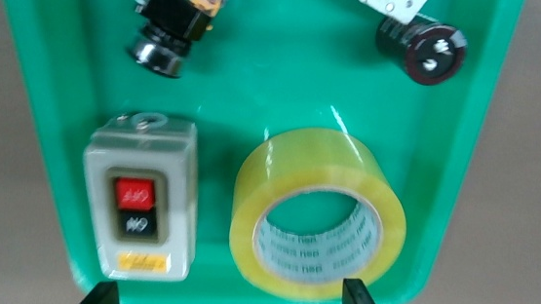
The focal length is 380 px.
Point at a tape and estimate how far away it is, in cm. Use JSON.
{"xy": [289, 264], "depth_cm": 26.7}
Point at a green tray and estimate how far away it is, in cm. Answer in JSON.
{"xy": [289, 59], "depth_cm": 23.1}
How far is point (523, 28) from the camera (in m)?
0.23
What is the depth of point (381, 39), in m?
0.21
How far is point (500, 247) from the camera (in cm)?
30.6
